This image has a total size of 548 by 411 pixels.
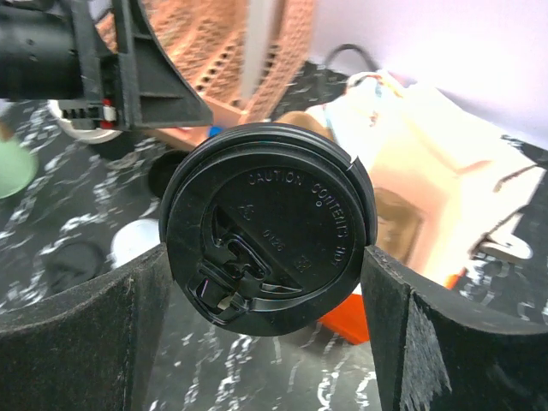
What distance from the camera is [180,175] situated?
0.14 metres

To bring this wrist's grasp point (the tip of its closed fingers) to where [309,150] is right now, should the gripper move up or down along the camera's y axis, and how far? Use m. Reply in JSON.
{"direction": "up", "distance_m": 0.039}

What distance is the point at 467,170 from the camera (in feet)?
1.38

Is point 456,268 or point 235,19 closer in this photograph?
point 456,268

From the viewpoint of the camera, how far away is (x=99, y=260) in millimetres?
568

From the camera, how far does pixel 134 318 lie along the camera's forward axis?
0.352ft

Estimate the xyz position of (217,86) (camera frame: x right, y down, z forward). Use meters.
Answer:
(-0.108, -0.227, 0.711)

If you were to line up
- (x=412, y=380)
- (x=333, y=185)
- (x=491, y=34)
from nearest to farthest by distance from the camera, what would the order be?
(x=412, y=380) < (x=333, y=185) < (x=491, y=34)

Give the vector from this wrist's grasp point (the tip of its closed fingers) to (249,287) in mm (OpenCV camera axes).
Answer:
(-7, 14, 3)

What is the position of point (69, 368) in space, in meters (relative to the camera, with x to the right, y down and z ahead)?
(-0.041, 0.033, 0.076)

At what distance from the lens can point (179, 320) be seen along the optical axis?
1.778 feet

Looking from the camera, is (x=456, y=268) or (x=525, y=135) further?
(x=525, y=135)

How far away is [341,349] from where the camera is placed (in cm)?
52.8

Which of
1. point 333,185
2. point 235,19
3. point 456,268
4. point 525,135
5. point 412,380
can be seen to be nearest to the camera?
point 412,380

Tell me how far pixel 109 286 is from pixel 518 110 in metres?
0.76

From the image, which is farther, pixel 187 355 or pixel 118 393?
pixel 187 355

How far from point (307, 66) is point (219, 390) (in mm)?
611

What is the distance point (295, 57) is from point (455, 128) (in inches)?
15.07

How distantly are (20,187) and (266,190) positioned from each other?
64.3 centimetres

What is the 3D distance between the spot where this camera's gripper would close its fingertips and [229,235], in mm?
16

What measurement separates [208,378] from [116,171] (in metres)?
0.37

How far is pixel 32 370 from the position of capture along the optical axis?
0.212ft

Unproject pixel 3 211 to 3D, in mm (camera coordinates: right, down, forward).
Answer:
(-438, 10, 611)

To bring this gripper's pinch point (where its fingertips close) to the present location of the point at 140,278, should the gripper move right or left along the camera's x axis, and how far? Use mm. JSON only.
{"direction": "left", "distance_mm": 37}

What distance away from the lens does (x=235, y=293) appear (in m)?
0.15

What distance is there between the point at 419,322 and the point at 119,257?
0.56 m

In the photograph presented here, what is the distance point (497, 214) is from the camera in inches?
22.97
